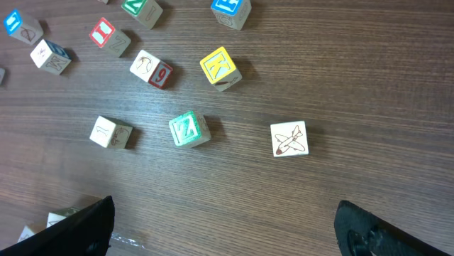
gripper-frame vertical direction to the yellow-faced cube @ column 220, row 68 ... up
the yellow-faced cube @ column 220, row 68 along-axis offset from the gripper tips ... 0.161m
